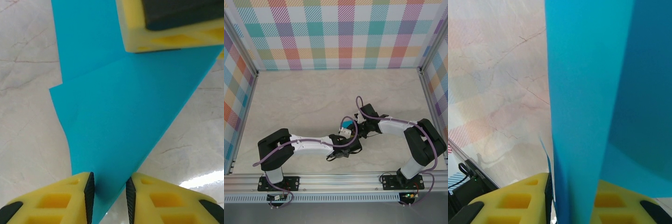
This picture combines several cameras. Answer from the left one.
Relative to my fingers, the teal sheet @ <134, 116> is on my right.
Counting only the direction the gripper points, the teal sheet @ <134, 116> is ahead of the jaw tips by 2.2 cm.
